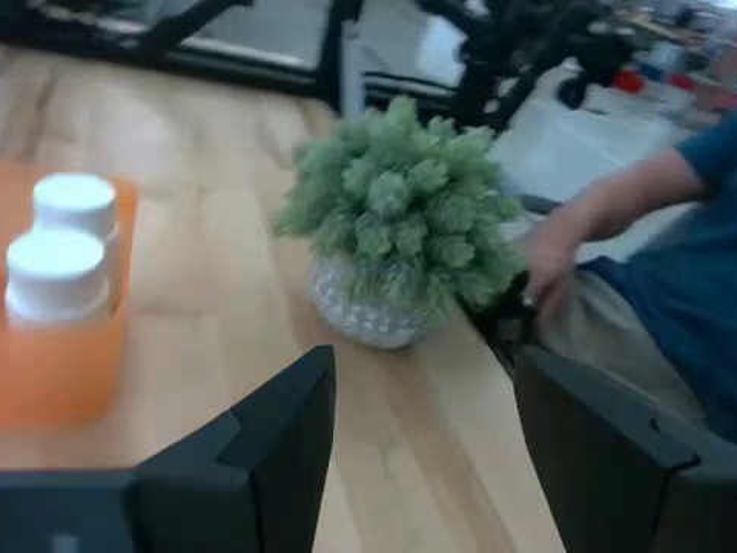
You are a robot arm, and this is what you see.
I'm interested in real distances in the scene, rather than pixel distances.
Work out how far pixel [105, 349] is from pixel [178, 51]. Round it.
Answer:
Around 50 cm.
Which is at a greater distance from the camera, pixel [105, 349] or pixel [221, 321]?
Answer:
Pixel [221, 321] is the more distant one.
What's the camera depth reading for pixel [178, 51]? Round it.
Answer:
Pixel [178, 51] sits about 61 cm away.
